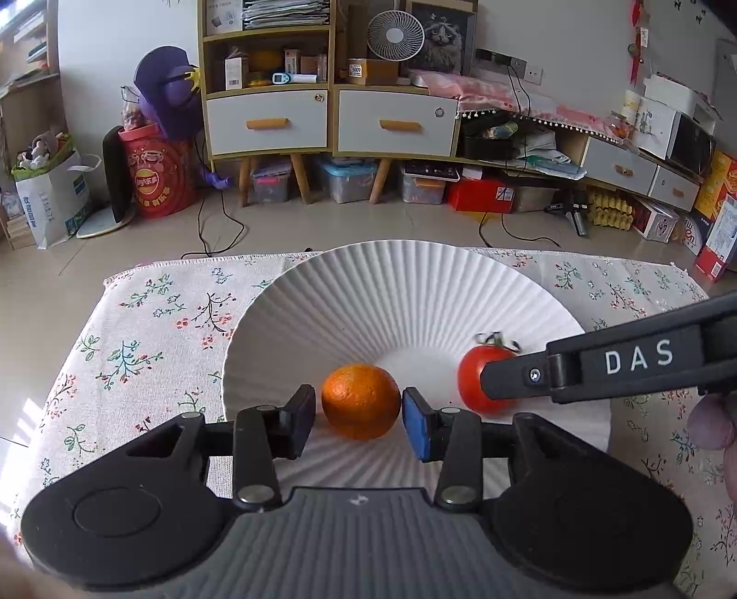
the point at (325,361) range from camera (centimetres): 20
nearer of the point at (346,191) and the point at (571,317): point at (571,317)
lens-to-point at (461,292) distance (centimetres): 23
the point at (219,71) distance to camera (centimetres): 78
